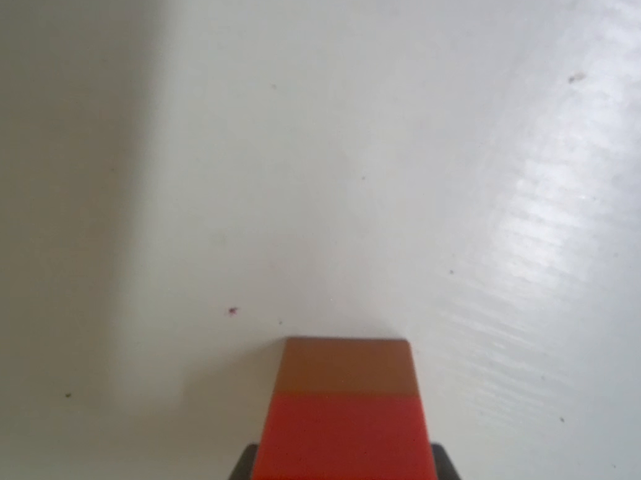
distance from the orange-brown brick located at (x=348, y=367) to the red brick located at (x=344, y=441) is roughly 1.9 cm
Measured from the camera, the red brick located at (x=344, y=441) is 7.4 cm away.
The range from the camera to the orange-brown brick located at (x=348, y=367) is 9.1 cm.
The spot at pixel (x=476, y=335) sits 9.8 cm from the camera.
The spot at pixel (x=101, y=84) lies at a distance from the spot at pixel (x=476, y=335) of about 9.6 cm.
